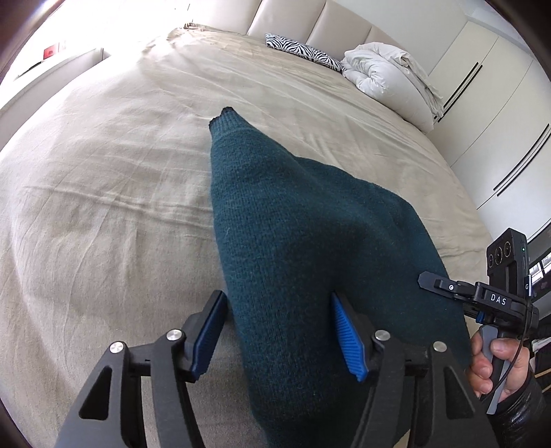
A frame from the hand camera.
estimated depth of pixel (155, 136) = 16.5 centimetres
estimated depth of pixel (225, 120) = 15.3 centimetres
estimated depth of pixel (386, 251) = 15.3 centimetres
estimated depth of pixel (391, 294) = 14.0 centimetres
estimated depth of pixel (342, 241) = 12.4 centimetres
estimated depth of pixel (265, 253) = 9.5 centimetres
